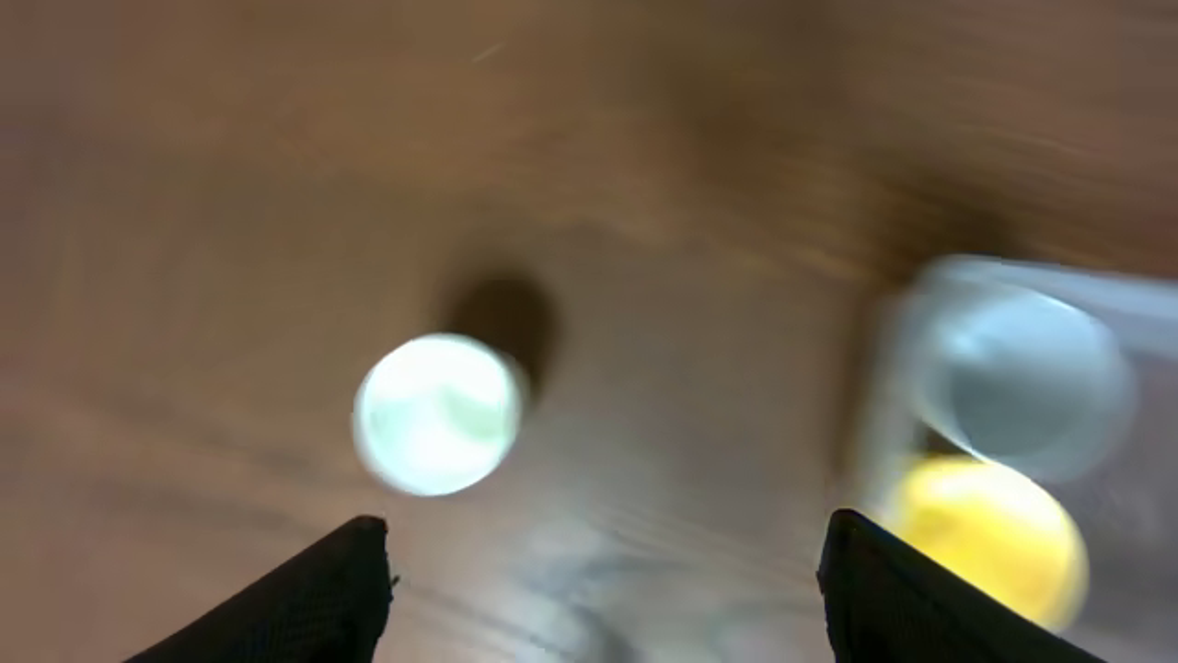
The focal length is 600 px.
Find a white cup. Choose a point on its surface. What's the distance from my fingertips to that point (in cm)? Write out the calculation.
Where the fingertips would meet: at (589, 544), depth ≈ 9.5 cm
White cup: at (1020, 369), depth ≈ 29.2 cm
Ahead = object depth - fingertip depth = 29.2 - 9.5 = 19.7 cm
Right of the fingertips ≈ 21.1 cm
Down from the fingertips ≈ -1.5 cm
Distance = √(ahead² + right² + down²) = √(19.7² + 21.1² + (-1.5)²) = 28.9 cm
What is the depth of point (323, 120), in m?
0.39
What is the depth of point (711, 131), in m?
0.36
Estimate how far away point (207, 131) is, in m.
0.40
